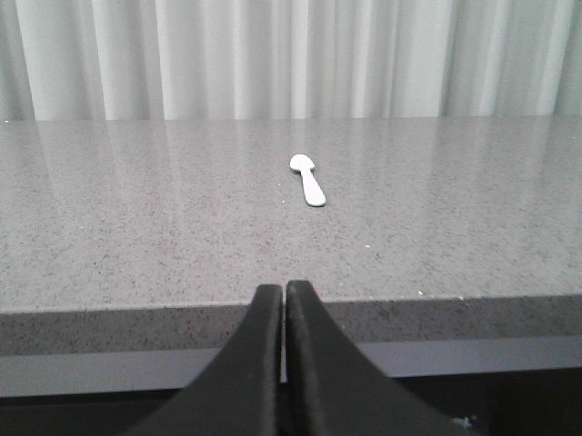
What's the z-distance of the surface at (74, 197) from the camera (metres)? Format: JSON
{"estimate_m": 0.522}

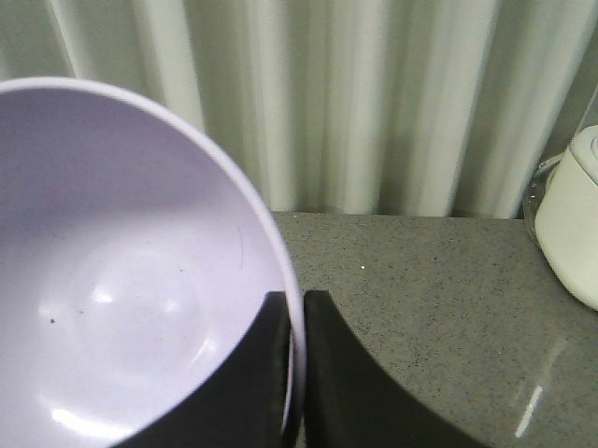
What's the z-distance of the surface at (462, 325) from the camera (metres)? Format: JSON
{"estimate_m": 0.581}

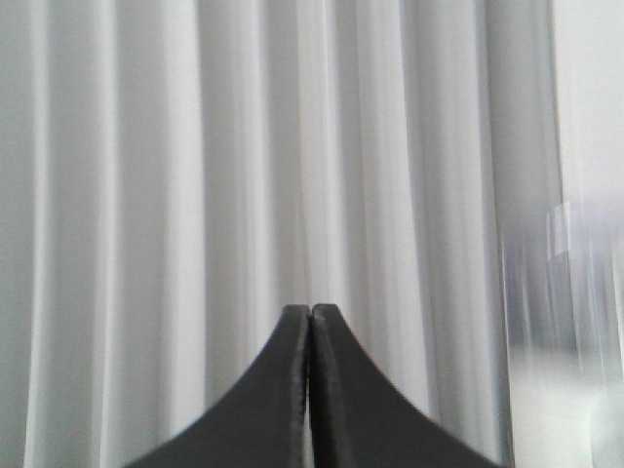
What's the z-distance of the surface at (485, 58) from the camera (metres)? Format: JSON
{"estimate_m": 0.870}

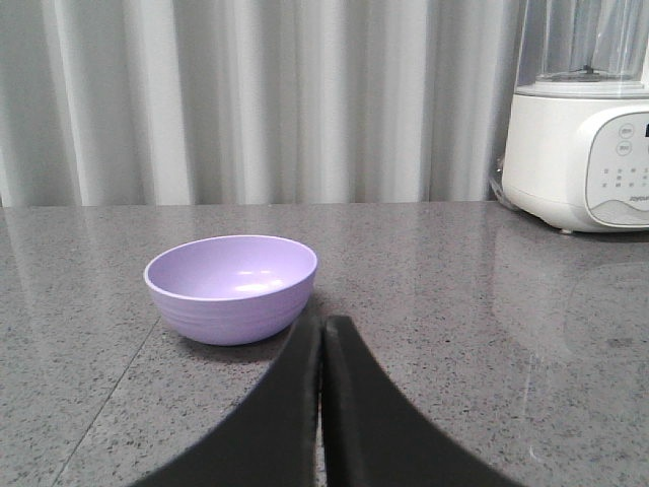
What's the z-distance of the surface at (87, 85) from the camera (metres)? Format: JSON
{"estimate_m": 0.763}

